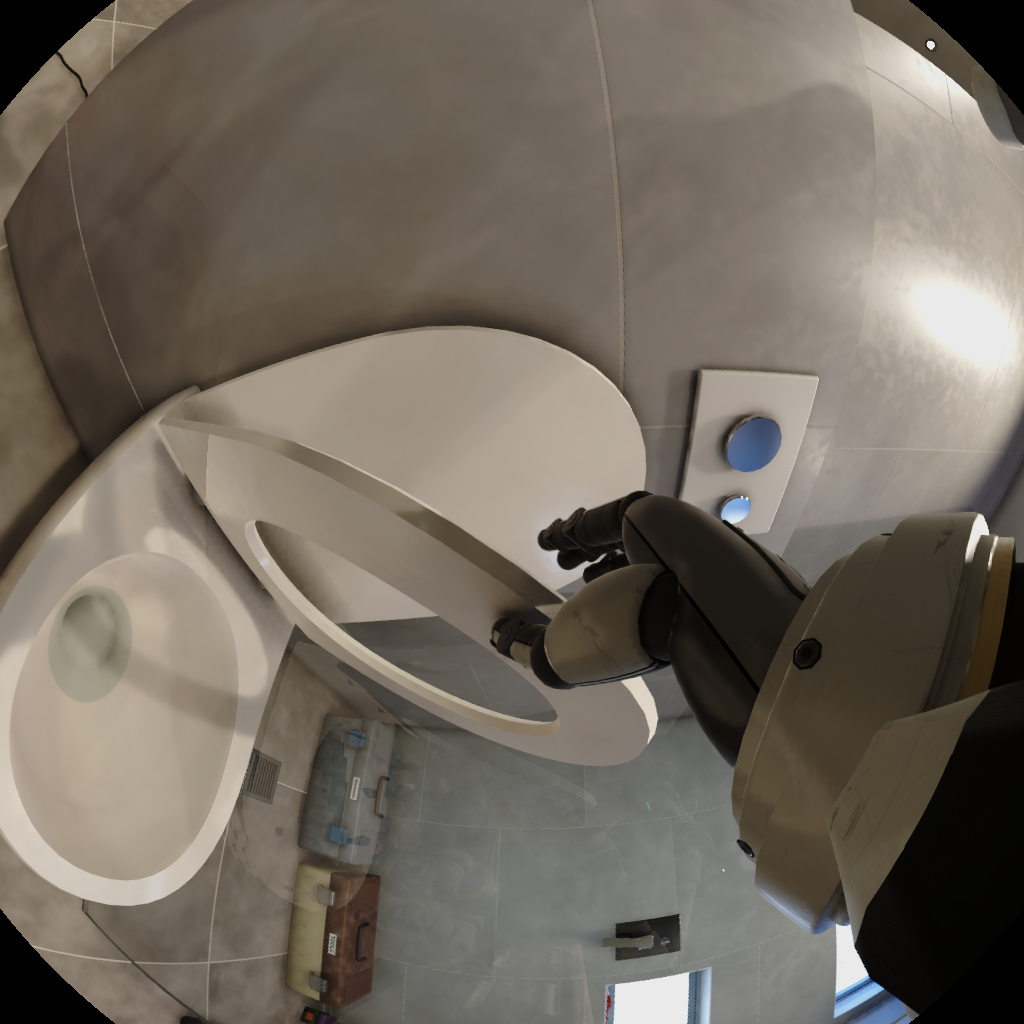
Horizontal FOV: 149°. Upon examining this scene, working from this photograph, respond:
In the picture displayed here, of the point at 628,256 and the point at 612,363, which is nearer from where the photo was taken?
the point at 628,256

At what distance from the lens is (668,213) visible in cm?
23.3

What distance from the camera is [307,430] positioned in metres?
0.316

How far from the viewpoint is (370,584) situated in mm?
461

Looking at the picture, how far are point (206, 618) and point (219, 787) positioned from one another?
0.213 meters

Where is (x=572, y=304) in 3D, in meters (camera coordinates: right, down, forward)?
(0.051, -0.175, 0.295)

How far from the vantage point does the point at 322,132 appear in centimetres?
18.2

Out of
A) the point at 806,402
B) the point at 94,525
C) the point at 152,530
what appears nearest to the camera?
the point at 94,525

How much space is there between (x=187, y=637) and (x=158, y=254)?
475mm

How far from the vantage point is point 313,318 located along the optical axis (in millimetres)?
300

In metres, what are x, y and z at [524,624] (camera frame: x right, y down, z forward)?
(0.004, 0.038, 0.128)

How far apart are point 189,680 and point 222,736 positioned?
9.9 centimetres

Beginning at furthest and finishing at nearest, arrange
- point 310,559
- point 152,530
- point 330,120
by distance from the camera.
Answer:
point 310,559 > point 152,530 > point 330,120

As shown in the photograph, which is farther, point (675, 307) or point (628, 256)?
point (675, 307)

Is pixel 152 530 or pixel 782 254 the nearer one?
pixel 782 254

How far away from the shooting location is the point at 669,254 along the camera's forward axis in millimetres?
257

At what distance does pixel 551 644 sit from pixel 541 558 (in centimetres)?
35.8

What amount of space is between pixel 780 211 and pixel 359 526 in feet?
1.329

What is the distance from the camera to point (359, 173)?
0.214 meters

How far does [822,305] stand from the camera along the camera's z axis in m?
0.259

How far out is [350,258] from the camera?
0.265 m

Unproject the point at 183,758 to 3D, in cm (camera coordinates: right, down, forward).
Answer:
(-40.9, 30.7, 29.2)

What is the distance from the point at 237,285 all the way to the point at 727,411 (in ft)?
1.653
